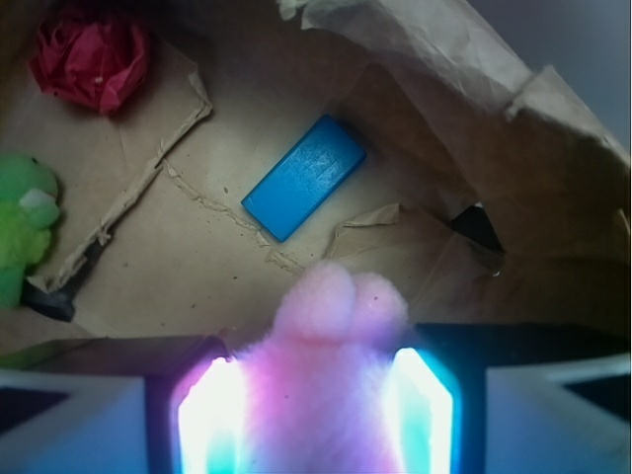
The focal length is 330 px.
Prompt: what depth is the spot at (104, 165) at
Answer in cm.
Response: 19.2 cm

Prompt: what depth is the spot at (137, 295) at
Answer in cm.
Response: 18.8 cm

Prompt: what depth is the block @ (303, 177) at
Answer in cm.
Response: 17.8 cm

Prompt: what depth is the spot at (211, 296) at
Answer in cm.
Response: 18.9 cm

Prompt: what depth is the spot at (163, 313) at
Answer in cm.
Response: 18.9 cm

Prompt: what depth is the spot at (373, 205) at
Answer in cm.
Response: 18.7 cm

